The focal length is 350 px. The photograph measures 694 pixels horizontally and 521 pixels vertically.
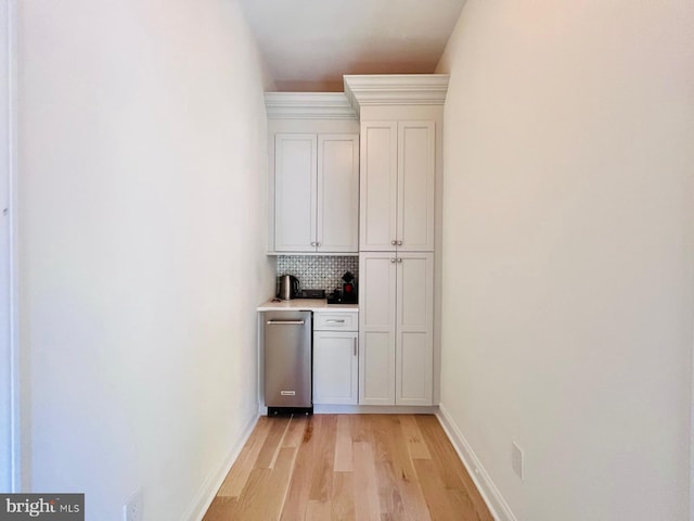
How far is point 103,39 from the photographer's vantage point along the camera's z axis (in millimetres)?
1032

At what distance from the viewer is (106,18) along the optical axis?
104 centimetres

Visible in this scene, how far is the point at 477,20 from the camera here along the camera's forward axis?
2088mm

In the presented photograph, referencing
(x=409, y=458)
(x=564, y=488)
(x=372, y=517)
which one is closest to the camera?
(x=564, y=488)

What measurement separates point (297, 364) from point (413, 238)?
142 cm

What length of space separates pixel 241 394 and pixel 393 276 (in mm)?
1465

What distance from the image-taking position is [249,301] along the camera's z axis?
2650 millimetres

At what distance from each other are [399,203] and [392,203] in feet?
0.21

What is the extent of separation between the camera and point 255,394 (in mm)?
2787

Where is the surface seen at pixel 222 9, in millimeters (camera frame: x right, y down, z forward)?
(-732, -1481, 2041)

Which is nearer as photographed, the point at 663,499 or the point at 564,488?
the point at 663,499

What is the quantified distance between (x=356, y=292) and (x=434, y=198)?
1.12 metres

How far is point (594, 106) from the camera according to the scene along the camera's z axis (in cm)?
107

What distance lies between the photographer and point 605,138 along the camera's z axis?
103cm

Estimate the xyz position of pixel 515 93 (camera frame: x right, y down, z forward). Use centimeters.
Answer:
(78, -77, 159)

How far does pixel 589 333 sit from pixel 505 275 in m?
0.61

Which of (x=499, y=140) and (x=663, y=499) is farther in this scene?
(x=499, y=140)

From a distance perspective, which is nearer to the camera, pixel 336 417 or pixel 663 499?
pixel 663 499

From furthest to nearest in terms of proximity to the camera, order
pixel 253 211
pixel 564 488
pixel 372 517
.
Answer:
pixel 253 211 → pixel 372 517 → pixel 564 488

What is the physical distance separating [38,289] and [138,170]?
535 mm

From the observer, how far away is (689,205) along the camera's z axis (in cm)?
78

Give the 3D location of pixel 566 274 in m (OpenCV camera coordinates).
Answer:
(0.77, 0.05, 1.21)

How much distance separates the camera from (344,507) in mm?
1796
